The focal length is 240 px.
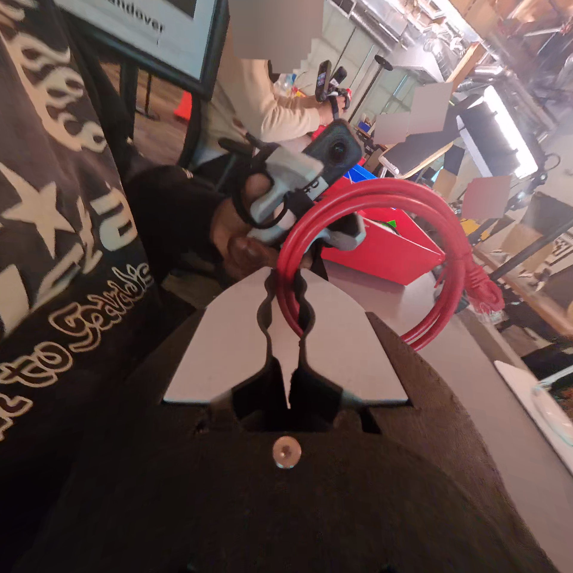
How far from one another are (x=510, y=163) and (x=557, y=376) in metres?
0.572

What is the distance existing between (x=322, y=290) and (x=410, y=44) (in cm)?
737.9

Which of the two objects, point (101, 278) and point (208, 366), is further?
point (101, 278)

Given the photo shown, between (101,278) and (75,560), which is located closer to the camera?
(75,560)

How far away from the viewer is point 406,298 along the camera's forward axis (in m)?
0.517

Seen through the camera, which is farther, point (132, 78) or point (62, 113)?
point (132, 78)

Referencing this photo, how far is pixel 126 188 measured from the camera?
281 millimetres

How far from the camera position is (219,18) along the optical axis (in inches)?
14.43

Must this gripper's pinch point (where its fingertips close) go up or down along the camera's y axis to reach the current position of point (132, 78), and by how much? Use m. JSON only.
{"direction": "up", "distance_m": 0.341}

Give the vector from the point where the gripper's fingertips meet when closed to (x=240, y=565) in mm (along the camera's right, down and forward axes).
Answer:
(-7, 51, -108)

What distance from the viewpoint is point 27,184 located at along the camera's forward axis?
148 mm

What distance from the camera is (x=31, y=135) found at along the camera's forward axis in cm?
15.6

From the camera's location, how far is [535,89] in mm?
3898

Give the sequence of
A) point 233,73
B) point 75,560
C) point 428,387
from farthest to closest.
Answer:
1. point 233,73
2. point 428,387
3. point 75,560

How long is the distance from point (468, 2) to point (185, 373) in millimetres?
5627

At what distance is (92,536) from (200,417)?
0.025 metres

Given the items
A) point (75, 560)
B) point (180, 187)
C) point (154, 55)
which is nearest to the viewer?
point (75, 560)

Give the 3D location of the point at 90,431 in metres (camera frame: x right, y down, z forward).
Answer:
(-0.124, 0.092, 0.152)

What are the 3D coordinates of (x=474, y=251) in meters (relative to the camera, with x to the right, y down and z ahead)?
(1.463, -0.272, 1.866)

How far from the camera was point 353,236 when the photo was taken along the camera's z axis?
0.133 m

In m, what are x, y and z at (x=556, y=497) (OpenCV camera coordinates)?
(0.358, 0.280, 0.319)

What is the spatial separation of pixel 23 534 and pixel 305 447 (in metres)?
0.172

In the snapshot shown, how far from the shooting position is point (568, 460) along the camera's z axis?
39.3 centimetres

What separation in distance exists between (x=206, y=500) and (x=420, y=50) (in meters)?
7.386

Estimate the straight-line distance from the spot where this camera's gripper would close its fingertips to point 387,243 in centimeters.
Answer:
34.2

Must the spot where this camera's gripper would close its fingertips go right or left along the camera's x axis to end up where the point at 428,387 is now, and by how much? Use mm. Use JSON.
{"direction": "right", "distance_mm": 40}

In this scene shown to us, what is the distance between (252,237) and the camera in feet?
0.694
